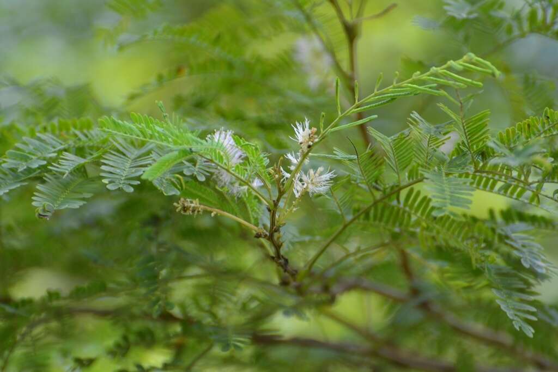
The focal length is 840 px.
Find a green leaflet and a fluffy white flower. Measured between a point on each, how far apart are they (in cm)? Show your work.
Green leaflet: at (61, 193), depth ≈ 33.4 cm
Fluffy white flower: at (231, 158), depth ≈ 31.5 cm
Offset across the image ≈ 7.0 cm
Depth offset = 33.4 − 31.5 = 1.9 cm
Total distance = √(offset across the image² + depth offset²) = √(7.0² + 1.9²) = 7.3 cm
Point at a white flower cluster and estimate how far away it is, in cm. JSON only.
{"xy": [312, 175], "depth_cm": 32.0}
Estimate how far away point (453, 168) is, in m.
0.317
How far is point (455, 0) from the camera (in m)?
0.426
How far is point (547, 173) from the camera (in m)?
0.320
